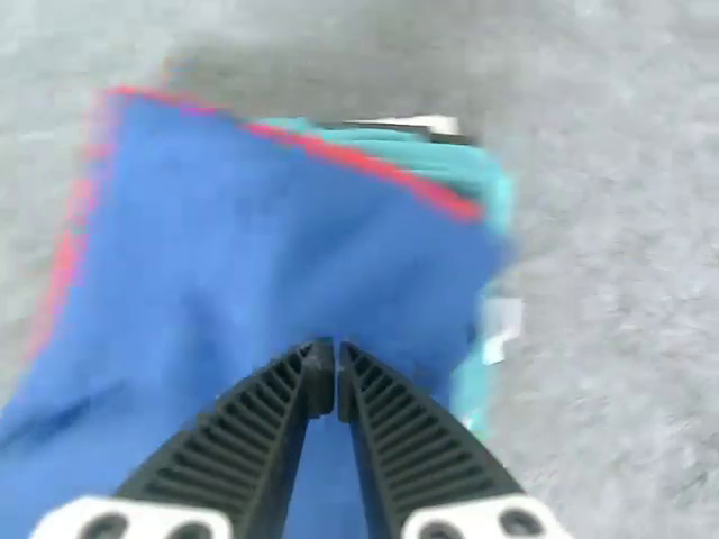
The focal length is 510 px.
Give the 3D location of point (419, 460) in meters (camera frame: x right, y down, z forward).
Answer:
(0.009, 0.034, 0.091)

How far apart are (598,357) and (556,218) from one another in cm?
6.7

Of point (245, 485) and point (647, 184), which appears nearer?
point (245, 485)

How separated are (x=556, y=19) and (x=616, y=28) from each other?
2.8 centimetres

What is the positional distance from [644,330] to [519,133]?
0.108m

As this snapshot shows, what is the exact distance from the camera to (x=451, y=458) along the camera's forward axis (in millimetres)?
90

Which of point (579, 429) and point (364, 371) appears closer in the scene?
point (364, 371)

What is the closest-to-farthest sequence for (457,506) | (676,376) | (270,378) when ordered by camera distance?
(457,506) → (270,378) → (676,376)

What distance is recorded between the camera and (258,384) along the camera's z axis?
110 millimetres

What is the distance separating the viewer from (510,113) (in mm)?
237

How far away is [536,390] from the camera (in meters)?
0.234

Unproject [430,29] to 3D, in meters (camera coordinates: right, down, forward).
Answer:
(0.028, -0.113, 0.238)

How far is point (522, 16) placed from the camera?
23.7 cm

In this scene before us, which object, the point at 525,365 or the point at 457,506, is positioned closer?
the point at 457,506

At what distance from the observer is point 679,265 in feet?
0.768

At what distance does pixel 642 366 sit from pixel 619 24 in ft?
0.522

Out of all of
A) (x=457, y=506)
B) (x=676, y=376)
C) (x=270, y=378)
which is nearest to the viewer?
(x=457, y=506)

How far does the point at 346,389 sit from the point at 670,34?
9.11 inches

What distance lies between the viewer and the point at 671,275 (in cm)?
23.4

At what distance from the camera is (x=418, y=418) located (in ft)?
0.327

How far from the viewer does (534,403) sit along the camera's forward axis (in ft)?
0.768

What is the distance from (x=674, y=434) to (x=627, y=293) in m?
0.068

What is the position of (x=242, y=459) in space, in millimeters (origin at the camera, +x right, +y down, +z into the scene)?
(-22, 33, 89)
